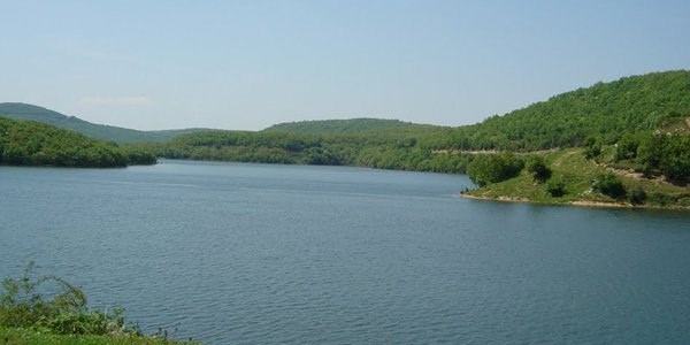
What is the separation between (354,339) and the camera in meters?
32.5

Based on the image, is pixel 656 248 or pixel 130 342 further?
pixel 656 248

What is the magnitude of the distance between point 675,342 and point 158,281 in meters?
27.4

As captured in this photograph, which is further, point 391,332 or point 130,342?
point 391,332

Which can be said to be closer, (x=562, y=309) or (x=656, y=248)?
(x=562, y=309)

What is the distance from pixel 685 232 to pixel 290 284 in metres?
53.2

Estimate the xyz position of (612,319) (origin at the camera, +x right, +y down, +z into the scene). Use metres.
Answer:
(14.02, 7.69, 38.66)

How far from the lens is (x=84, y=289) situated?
39188mm

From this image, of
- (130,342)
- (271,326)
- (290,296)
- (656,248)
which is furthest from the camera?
(656,248)

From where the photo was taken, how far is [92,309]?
112 feet

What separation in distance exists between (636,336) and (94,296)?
88.4 ft

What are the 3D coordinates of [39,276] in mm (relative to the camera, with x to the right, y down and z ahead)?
(-17124, 5837, 41344)

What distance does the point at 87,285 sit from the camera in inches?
1581

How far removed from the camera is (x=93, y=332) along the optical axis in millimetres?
24594

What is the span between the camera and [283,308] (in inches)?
1464

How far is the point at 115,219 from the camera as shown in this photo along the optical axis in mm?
73938

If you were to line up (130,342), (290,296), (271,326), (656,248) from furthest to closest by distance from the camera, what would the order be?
(656,248)
(290,296)
(271,326)
(130,342)

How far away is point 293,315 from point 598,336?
14.6 meters

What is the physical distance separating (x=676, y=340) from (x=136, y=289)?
27.5 m

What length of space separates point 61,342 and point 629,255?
171 feet

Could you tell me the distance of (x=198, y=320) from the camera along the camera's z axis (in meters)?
34.4

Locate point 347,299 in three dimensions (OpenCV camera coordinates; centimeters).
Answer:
(16, 691, 4009)

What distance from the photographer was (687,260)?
5991cm
